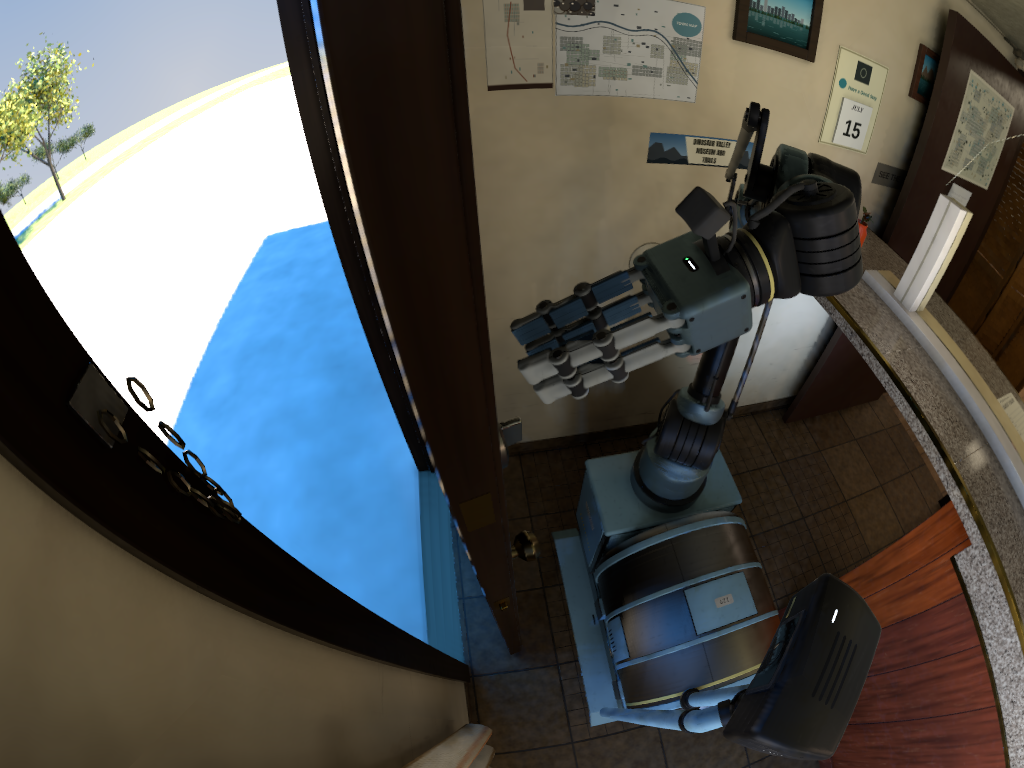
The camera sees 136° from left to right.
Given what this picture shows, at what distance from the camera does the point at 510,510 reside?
1.677 metres

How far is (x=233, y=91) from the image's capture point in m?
23.296

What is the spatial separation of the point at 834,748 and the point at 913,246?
177.4 cm

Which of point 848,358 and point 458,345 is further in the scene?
point 848,358

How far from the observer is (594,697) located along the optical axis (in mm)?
1058

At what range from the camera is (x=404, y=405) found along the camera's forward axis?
4.800 feet

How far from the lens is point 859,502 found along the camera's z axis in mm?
1546

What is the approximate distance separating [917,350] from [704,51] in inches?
34.79

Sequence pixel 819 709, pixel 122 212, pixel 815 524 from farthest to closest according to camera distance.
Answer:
pixel 122 212 > pixel 815 524 > pixel 819 709

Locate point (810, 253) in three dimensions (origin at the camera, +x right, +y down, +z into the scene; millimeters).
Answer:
(227, -99, 262)

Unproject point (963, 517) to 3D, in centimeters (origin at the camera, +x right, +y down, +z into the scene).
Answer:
(87.4, 25.8, 47.0)

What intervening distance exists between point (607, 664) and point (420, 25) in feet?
4.811

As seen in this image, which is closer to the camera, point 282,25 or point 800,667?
point 800,667

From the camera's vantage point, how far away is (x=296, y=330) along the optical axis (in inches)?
97.78

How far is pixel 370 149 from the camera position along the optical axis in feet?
0.412

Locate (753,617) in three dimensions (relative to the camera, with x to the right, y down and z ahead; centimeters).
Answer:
(52.9, 51.1, 74.2)

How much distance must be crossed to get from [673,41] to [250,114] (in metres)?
14.756

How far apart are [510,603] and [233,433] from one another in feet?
6.528

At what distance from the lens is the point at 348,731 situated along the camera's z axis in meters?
0.341

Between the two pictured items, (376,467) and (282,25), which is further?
(376,467)

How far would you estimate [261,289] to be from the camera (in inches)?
111.79

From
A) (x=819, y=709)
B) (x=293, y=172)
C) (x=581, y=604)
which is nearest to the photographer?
(x=819, y=709)

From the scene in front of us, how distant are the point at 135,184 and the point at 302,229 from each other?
859.9 centimetres
